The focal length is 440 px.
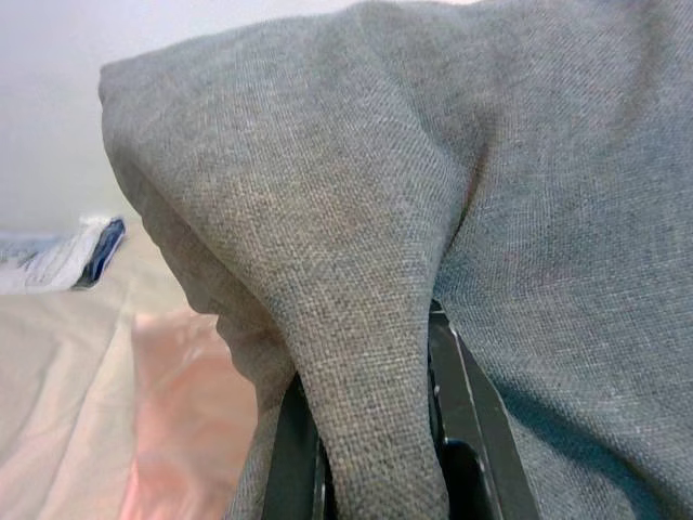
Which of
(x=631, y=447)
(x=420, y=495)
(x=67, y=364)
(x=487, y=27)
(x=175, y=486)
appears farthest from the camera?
(x=67, y=364)

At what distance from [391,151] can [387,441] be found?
5.4 cm

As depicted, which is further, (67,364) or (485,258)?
(67,364)

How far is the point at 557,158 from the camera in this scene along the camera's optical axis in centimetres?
10.0

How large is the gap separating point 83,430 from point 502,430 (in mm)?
535

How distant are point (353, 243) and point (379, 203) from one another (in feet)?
0.033

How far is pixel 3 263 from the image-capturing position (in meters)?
0.766

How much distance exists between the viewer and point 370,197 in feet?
0.265

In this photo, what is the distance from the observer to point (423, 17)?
0.112m

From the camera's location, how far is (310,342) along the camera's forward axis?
2.66 inches

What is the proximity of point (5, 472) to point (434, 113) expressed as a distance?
0.563 m

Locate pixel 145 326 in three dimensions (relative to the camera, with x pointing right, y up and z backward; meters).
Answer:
(-0.182, -0.061, -0.392)

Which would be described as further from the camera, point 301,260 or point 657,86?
point 657,86

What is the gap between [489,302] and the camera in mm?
101

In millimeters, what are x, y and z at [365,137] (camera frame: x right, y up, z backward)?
(3, 25, -90)

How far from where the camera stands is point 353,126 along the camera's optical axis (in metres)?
0.093

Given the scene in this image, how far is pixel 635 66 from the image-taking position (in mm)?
102

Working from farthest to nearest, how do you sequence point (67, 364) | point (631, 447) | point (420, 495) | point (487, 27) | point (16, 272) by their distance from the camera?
point (16, 272) > point (67, 364) > point (487, 27) > point (631, 447) > point (420, 495)

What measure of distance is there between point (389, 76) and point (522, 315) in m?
0.064

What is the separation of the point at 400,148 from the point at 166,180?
5.4 centimetres

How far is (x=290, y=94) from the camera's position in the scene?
103 mm

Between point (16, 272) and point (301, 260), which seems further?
point (16, 272)

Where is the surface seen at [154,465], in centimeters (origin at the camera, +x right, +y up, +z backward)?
(-13.8, -14.7, -30.8)
